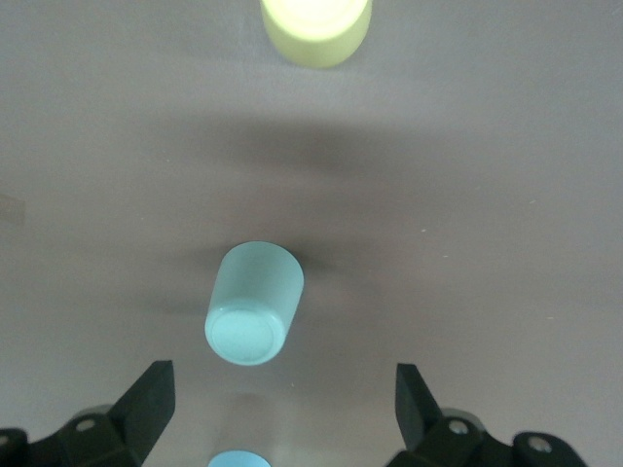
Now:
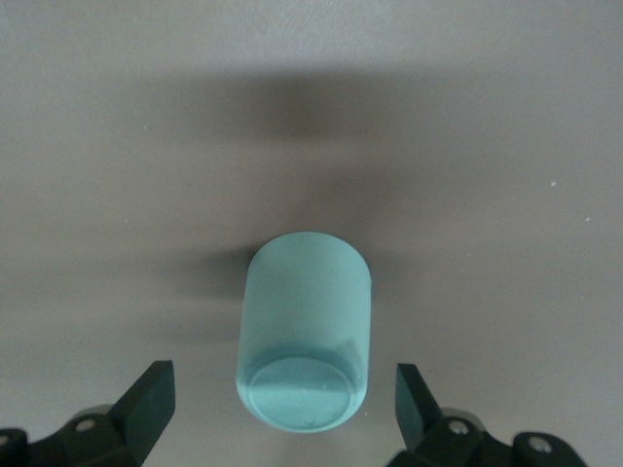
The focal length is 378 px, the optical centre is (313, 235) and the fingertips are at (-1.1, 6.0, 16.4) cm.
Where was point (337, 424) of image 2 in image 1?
[263, 361]
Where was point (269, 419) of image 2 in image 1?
[220, 351]
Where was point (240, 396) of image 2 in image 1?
[205, 332]
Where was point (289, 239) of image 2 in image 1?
[252, 245]
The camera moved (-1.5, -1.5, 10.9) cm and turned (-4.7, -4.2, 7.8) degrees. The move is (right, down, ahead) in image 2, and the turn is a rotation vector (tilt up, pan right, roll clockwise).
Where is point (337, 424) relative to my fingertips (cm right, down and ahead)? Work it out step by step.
Same point in image 1: (263, 361)
Lens distortion: small
Without the rotation = (263, 361) rotated by (4.7, 4.2, -7.8) degrees = (307, 330)
Disparity in y = 330 − 424 = -94 px
Pixels from centre = 330 − 235 = 95 px
Depth = (focal length × move down − pixels from centre × move ahead) ÷ disparity = (378 × (-1.5) − 95 × 10.9) ÷ (-94) = (-567 − 1035.5) ÷ (-94) = -1602.5 ÷ (-94) = 17.0 cm
Right of the camera = (x − centre x) × depth ÷ focal length = (337 − 313) × 17.0 ÷ 378 = 1.1 cm
Down from the camera = (y − centre y) × depth ÷ focal length = (424 − 235) × 17.0 ÷ 378 = 8.5 cm
From the fingertips = (right, down, depth) − fingertips = (1.1, 8.5, 17.0) − (-1.1, 6.0, 16.4) = (2.2, 2.5, 0.6) cm
Would the fingertips close on that exact spot? no
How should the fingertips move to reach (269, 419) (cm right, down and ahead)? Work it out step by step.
Same point in image 1: (220, 351)
Lens distortion: small
Without the rotation = (220, 351) rotated by (4.7, 4.2, -7.8) degrees = (264, 326)
Disparity in y = 326 − 419 = -93 px
Pixels from centre = 326 − 235 = 91 px
Depth = (focal length × move down − pixels from centre × move ahead) ÷ disparity = (378 × (-1.5) − 91 × 10.9) ÷ (-93) = (-567 − 991.9) ÷ (-93) = -1558.9 ÷ (-93) = 16.8 cm
Right of the camera = (x − centre x) × depth ÷ focal length = (269 − 313) × 16.8 ÷ 378 = -2.0 cm
Down from the camera = (y − centre y) × depth ÷ focal length = (419 − 235) × 16.8 ÷ 378 = 8.2 cm
From the fingertips = (right, down, depth) − fingertips = (-2.0, 8.2, 16.8) − (-1.1, 6.0, 16.4) = (-0.9, 2.2, 0.4) cm
Would the fingertips close on that exact spot? no
